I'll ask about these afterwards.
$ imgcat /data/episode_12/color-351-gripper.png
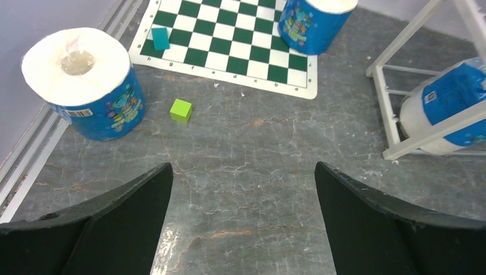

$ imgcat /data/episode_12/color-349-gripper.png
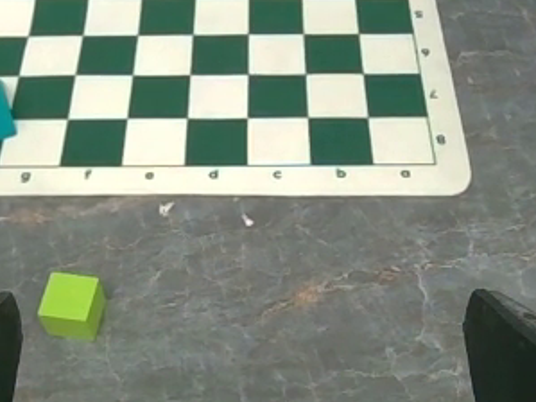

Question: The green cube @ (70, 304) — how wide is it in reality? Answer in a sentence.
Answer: To fit around the green cube @ (70, 304), the fingers should spread 3.2 cm.

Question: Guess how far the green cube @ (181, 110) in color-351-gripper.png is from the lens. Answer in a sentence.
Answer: From where the picture was taken, the green cube @ (181, 110) in color-351-gripper.png is about 36.5 cm away.

